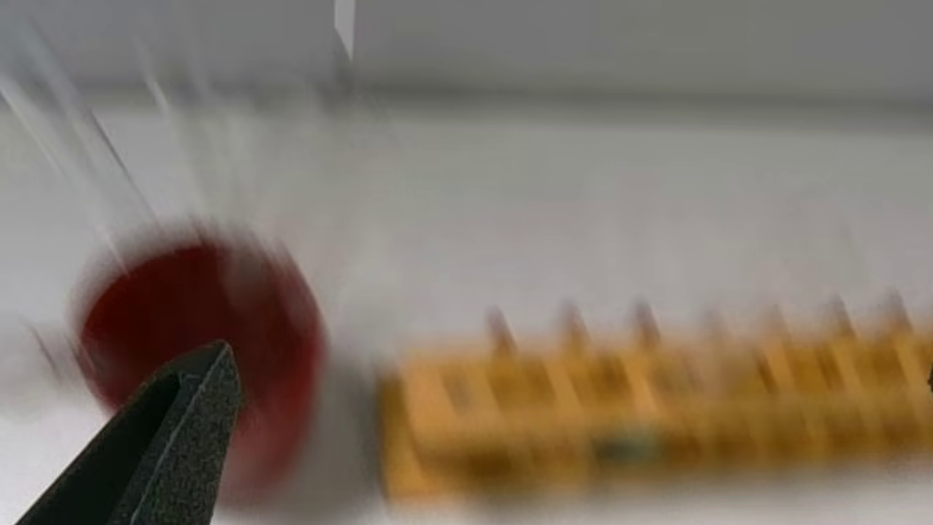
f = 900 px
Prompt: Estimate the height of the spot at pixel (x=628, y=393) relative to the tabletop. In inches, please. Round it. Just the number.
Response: 3

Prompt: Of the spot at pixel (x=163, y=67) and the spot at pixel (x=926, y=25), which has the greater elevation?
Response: spot at pixel (x=926, y=25)

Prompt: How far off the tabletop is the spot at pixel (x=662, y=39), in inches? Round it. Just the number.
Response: 2

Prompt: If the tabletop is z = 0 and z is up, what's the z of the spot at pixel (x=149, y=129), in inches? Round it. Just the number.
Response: 0

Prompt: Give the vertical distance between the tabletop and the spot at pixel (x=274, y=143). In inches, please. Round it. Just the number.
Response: 0

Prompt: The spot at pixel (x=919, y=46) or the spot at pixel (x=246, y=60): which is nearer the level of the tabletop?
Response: spot at pixel (x=246, y=60)

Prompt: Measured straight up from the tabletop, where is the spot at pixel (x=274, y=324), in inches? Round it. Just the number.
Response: 3

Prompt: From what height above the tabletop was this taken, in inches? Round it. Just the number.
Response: 15

